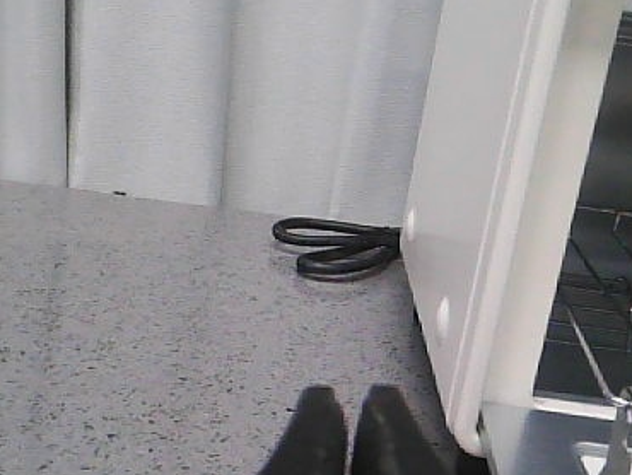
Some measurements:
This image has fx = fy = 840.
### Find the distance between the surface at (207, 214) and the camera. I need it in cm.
59.2 cm

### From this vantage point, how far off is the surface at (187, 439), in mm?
327 mm

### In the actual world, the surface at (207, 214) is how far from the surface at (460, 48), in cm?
26.2 cm

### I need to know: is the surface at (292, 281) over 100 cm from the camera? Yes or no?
no

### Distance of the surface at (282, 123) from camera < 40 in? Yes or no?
yes

